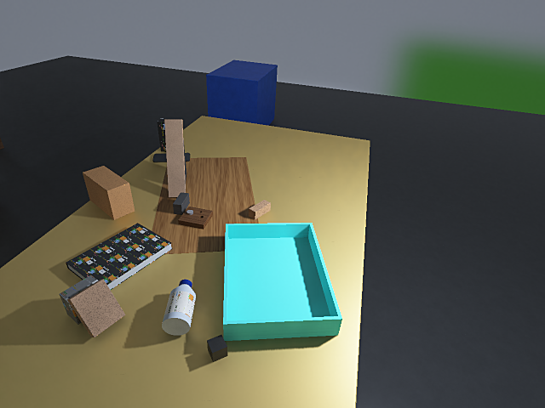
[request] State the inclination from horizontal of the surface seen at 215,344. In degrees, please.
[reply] roughly 0°
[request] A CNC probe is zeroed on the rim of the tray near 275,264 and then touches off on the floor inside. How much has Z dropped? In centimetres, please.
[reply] roughly 4.8 cm
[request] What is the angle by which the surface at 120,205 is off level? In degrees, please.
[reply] roughly 90°
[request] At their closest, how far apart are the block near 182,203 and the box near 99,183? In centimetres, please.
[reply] roughly 12.4 cm
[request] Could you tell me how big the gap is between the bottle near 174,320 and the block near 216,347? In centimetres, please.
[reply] roughly 5.1 cm
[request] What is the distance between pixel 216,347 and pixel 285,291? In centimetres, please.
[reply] roughly 22.6 cm
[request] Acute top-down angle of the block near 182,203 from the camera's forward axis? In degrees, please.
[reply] roughly 5°
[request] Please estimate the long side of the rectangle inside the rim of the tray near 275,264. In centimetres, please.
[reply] roughly 32.2 cm
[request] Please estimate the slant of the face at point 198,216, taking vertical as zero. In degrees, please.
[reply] roughly 89°
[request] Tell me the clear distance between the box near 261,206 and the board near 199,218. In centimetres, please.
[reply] roughly 11.3 cm
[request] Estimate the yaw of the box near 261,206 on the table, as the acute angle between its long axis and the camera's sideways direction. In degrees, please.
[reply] roughly 50°
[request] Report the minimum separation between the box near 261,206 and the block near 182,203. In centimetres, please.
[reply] roughly 20.5 cm
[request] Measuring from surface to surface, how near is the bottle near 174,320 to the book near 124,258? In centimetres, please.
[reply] roughly 13.3 cm
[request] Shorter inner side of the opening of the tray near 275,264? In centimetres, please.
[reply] roughly 23.3 cm
